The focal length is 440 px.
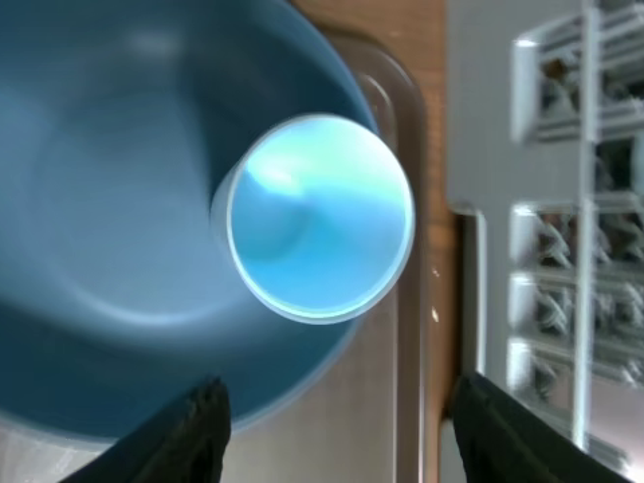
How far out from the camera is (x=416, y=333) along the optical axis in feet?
0.933

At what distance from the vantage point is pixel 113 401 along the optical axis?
188mm

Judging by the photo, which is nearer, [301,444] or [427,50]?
[301,444]

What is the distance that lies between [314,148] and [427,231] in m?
0.123

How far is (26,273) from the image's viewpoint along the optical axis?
193 mm

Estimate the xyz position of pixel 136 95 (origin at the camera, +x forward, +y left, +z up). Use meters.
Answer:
(0.211, 0.089, 0.070)

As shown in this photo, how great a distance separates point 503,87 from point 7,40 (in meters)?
0.247

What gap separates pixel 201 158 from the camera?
0.742 ft

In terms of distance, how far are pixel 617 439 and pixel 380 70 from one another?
280 millimetres

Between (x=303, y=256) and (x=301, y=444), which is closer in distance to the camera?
(x=303, y=256)

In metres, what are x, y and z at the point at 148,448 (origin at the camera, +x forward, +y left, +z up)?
(0.063, 0.025, -0.030)

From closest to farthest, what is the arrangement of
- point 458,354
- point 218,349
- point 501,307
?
point 218,349 → point 501,307 → point 458,354

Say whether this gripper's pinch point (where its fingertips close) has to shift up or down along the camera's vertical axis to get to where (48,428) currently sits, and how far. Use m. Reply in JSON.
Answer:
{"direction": "down", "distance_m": 0.035}

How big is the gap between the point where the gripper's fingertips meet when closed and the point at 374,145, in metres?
0.104

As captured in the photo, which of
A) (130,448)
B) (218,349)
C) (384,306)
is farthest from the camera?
(384,306)

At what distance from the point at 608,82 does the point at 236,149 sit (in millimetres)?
289

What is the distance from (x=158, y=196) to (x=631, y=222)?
1.210ft

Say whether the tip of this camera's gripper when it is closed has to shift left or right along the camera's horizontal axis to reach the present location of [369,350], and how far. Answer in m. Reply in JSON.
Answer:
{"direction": "right", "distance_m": 0.028}

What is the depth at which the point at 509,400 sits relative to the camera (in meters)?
0.077

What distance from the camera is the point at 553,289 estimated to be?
24.0 cm

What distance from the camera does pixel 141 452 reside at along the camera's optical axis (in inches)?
2.43

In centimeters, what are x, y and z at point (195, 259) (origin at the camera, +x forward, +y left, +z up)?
(22.8, 6.5, -0.9)

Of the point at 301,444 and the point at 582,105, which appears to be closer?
the point at 582,105

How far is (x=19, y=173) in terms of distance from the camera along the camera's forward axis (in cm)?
18.9

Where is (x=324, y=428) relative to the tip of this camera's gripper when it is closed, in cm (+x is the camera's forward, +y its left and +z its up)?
(17.2, 0.1, -8.1)

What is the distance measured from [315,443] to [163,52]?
232 mm

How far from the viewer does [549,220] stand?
0.243m
